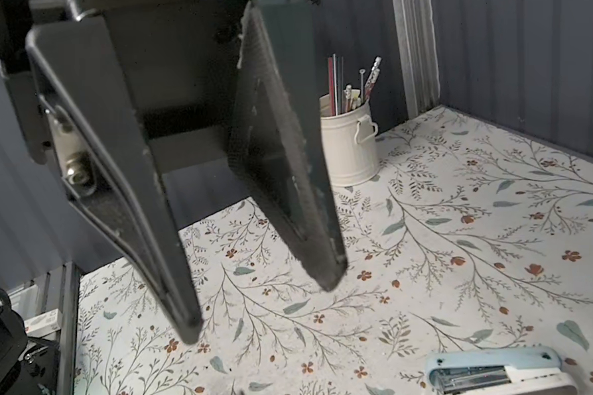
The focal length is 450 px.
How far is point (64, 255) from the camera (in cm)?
79.4
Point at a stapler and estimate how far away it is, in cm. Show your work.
Position in the image: (489, 383)
Edge pixels: (435, 391), (563, 371)
Span in pixels = sqrt((563 - 435)^2 + (391 - 371)^2) = 130 px
True span: about 9.8 cm
Distance = focal length * true span / span in pixels = 450 * 9.8 / 130 = 33.9 cm
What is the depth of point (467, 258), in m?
0.51
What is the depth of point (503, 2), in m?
0.65
